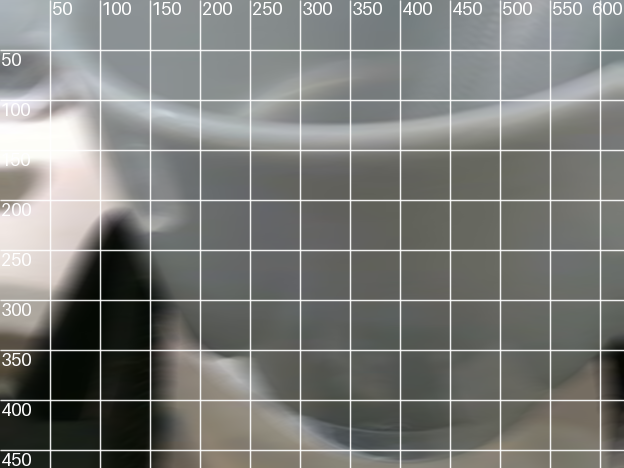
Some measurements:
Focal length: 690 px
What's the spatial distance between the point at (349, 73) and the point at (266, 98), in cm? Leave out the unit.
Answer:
1.6
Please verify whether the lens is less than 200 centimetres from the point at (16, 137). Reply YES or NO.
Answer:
YES
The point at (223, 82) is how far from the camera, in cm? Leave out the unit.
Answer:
12.1
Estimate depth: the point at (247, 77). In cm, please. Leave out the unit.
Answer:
12.4
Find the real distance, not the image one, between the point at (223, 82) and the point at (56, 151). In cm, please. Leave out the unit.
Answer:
69.2
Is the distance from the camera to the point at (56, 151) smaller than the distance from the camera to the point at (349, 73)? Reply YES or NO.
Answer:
NO
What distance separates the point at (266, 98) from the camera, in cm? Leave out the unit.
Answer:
12.8
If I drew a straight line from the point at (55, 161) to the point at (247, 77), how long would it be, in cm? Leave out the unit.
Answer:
67.6
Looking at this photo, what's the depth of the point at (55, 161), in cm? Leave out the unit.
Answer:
74.5
